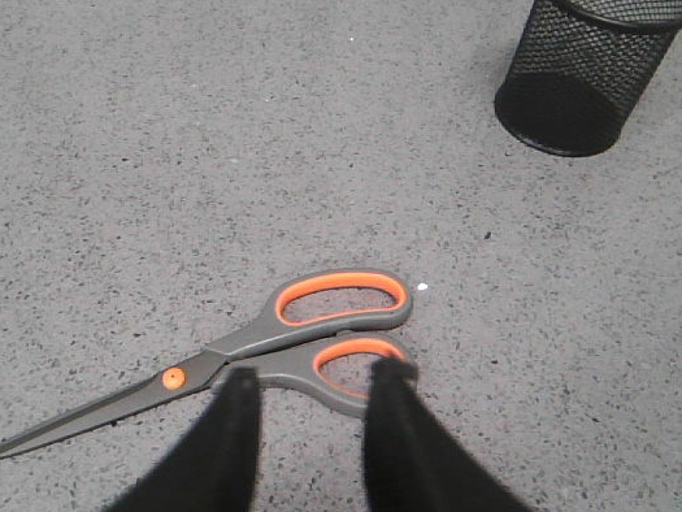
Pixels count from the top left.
> Range to the spot at (622, 0)? Roughly is fine.
About 15 in
> Order the spot at (646, 264) and the spot at (622, 147) by distance to the camera: which is closest?
The spot at (646, 264)
> Can you tell how far the spot at (586, 27) is from the camera? Roughly is fine.
About 13 in
> Give me the depth of the spot at (59, 144). Roughly is fine.
About 15 in
> Report the depth value at the spot at (455, 195). Roughly is fine.
About 15 in
> Tell me if the spot at (333, 185) is beyond 10 in from the camera.
Yes
